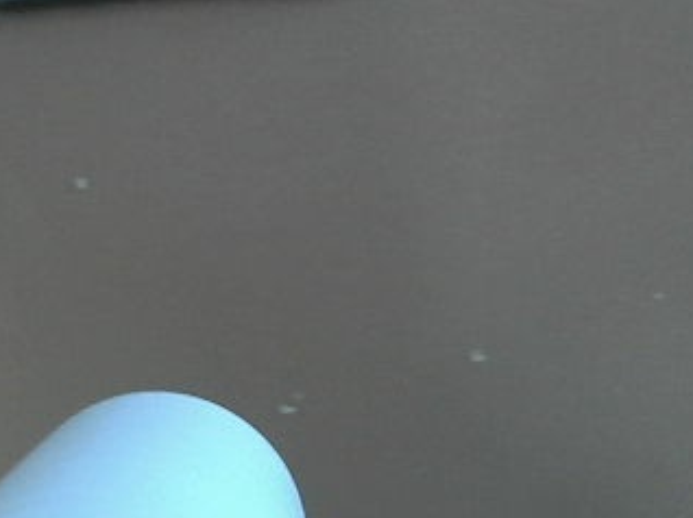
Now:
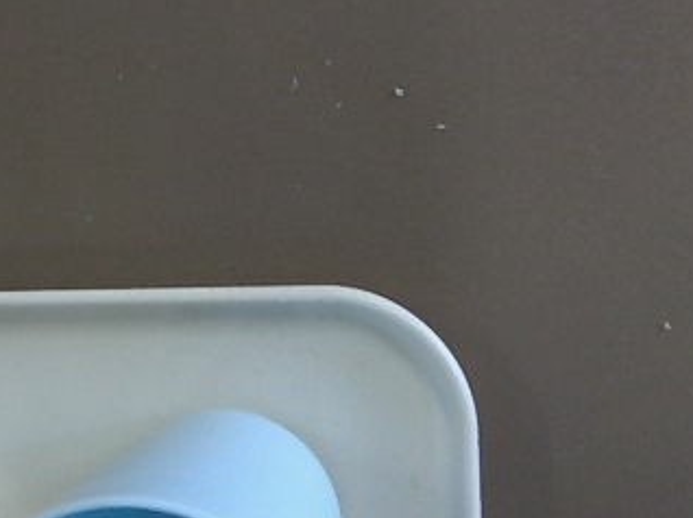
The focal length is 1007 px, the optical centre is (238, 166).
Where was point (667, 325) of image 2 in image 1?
out of view
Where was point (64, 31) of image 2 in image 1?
out of view
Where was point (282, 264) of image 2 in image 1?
out of view
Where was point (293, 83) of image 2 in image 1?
out of view
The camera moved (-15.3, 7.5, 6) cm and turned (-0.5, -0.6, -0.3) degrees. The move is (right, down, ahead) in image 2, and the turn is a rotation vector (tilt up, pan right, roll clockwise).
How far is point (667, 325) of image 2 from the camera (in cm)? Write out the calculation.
Same point in image 1: out of view, so can't triangulate
Depth ≈ 23.5 cm
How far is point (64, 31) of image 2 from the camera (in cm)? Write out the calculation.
Same point in image 1: out of view, so can't triangulate
Depth ≈ 25.5 cm
